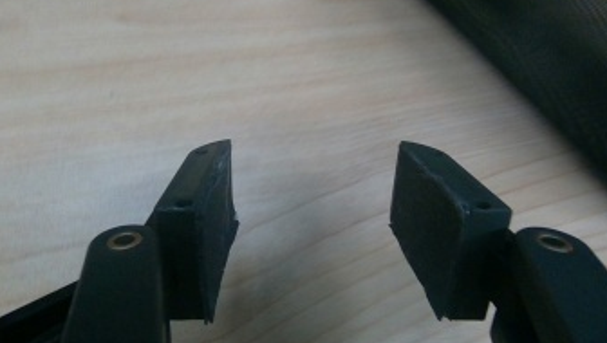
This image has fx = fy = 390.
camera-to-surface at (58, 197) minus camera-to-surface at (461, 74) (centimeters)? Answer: -4.2 cm.
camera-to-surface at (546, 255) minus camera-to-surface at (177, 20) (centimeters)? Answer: -9.6 cm.
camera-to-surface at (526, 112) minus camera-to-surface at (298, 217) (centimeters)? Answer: 3.0 cm.
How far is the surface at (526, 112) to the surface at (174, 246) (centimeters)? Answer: 15.0 cm.
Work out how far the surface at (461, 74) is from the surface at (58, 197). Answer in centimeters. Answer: 16.2 cm.
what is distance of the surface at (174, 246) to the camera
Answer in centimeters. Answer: 7.3 cm.
